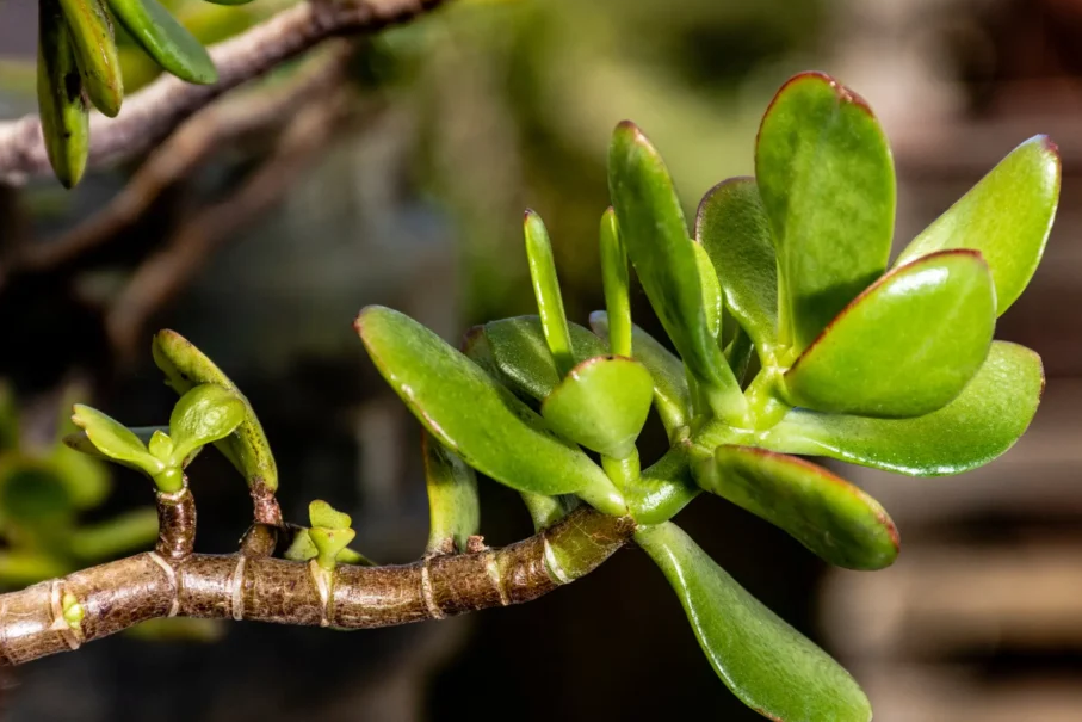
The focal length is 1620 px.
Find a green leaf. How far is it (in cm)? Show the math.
Pixel: (668, 263)
Edge pixels: (619, 127), (727, 417)
Size in the image = √((727 − 619)² + (417 − 127)²) = 309 px
Actual size ≈ 3.6 cm
Depth = focal length × actual size / size in the image = 1620 × 3.6 / 309 = 18.9 cm
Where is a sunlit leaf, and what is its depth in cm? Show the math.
Pixel: (901, 341)
Edge pixels: (796, 405), (989, 285)
Size in the image = √((989 − 796)² + (405 − 285)²) = 227 px
Actual size ≈ 2.6 cm
Depth = focal length × actual size / size in the image = 1620 × 2.6 / 227 = 18.6 cm
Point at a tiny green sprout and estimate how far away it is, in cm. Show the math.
Pixel: (162, 448)
Edge pixels: (67, 444), (243, 417)
Size in the image = √((243 − 67)² + (444 − 417)²) = 178 px
Actual size ≈ 2.1 cm
Depth = focal length × actual size / size in the image = 1620 × 2.1 / 178 = 19.1 cm
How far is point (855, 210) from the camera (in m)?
0.20
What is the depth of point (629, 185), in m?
0.18
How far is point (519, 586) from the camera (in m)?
0.20
